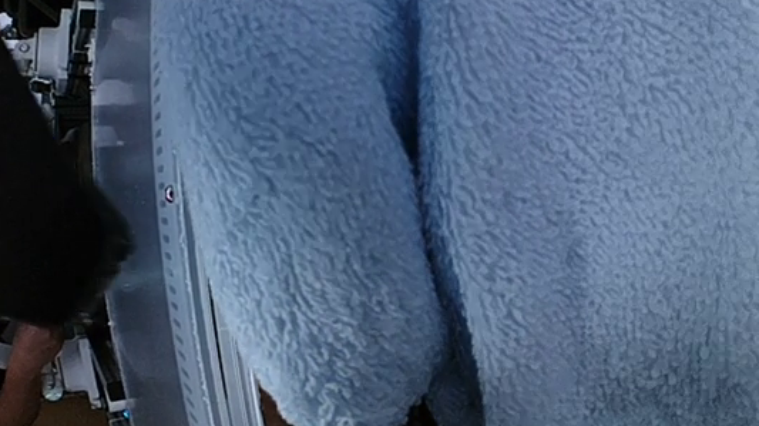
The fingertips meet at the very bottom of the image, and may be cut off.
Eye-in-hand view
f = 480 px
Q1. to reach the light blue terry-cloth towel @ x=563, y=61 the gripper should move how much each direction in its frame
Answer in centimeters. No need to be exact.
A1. 3 cm right, then 7 cm up, then 1 cm forward.

